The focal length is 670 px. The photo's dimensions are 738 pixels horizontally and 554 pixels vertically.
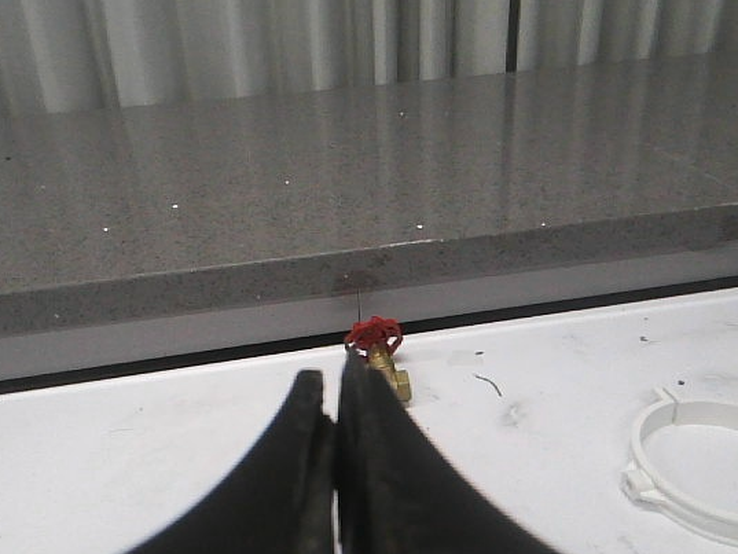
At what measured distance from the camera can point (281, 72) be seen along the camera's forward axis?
1.187 m

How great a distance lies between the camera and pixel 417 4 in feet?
3.823

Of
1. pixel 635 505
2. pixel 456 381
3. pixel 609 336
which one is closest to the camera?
pixel 635 505

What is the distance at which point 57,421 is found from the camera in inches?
21.38

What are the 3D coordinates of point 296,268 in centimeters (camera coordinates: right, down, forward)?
(-6.4, -0.7, 58.6)

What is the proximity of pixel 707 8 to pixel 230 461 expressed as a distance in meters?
1.225

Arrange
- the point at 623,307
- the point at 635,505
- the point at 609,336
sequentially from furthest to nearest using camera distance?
the point at 623,307 → the point at 609,336 → the point at 635,505

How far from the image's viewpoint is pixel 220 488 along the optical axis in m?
0.081

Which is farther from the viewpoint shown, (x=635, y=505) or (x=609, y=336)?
(x=609, y=336)

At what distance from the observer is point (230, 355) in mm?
618

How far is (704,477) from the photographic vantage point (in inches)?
18.44

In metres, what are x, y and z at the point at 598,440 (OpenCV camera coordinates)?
(0.167, 0.119, 0.504)

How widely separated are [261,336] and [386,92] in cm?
64.6

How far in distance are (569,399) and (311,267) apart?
0.238 meters

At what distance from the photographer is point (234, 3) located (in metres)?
1.081

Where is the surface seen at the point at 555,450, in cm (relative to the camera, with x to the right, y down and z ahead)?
(13.5, 12.5, 49.7)

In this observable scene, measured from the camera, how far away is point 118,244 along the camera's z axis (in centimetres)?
62.0

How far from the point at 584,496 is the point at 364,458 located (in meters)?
0.411

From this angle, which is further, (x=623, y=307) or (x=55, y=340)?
(x=623, y=307)

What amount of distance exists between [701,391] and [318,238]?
1.117 feet

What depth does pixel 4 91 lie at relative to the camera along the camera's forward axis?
1100mm

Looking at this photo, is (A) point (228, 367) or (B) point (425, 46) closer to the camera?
(A) point (228, 367)

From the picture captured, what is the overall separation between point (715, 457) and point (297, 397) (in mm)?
465
